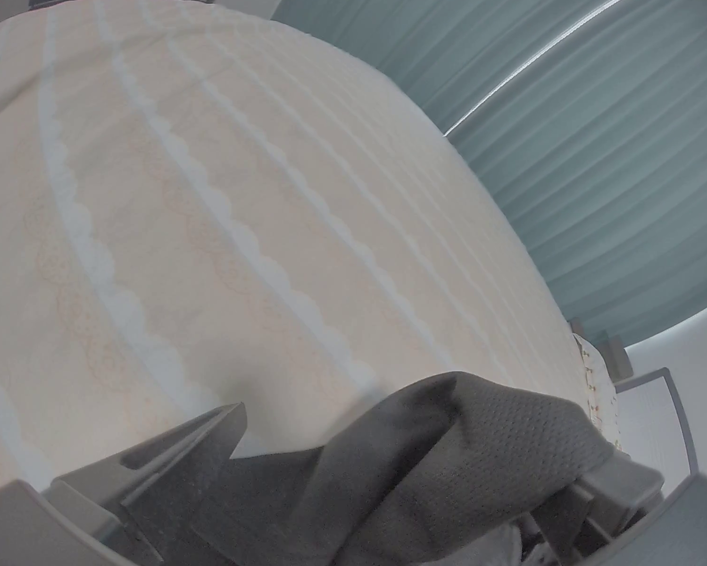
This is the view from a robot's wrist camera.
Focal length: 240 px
camera depth of the spot at (341, 105):
0.34 metres
nearer to lens (the spot at (308, 103) / the spot at (319, 158)):
The spot at (319, 158)
depth of the spot at (409, 297):
0.21 metres
sensor-to-spot at (519, 174) distance:
1.04 metres
